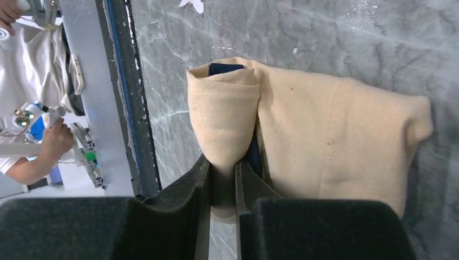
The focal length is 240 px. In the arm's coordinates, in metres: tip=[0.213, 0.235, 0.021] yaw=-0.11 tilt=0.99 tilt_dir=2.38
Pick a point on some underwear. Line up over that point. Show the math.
Underwear: pixel (324, 135)
Spot straight below the gripper: (238, 153)
Error right in the picture ~ 0.066 m
Error up in the picture ~ 0.034 m
Picture right, in the arm's axes = (cos(yaw), sin(yaw)) = (cos(-0.11), sin(-0.11)) = (0.994, -0.110)
Picture up, in the arm's axes = (-sin(yaw), cos(yaw)) = (0.110, 0.994)
Move = error right * picture right + error up * picture up = 0.066 * (0.994, -0.110) + 0.034 * (0.110, 0.994) = (0.069, 0.027) m
Target = tip + move = (0.213, 0.235) + (0.069, 0.027) = (0.282, 0.262) m
Distance to move = sqrt(0.069**2 + 0.027**2) = 0.074 m
Already lined up (within 0.02 m)? 0.074 >= 0.02, so no
